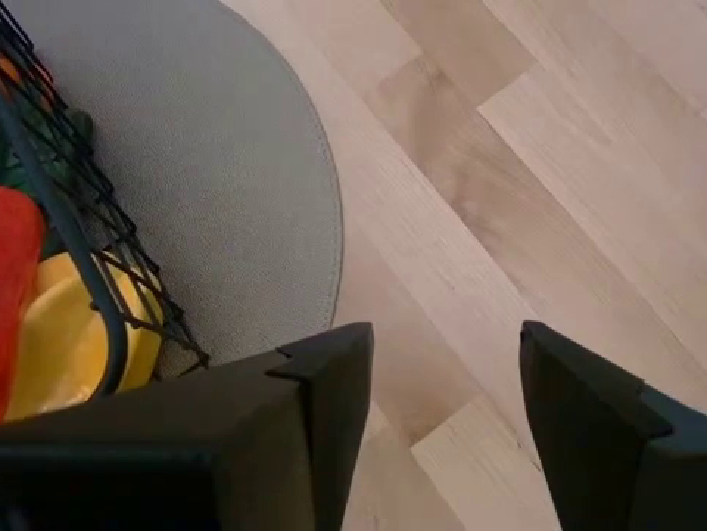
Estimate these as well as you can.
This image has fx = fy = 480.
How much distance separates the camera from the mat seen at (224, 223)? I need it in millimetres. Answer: 277 millimetres
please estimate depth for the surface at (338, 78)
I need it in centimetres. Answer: 28.4 centimetres
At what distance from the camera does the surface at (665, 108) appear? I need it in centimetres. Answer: 24.7 centimetres
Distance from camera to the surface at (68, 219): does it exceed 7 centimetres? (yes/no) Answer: yes
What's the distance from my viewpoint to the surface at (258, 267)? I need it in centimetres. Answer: 26.7 centimetres
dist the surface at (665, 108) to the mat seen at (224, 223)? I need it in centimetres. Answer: 25.3 centimetres
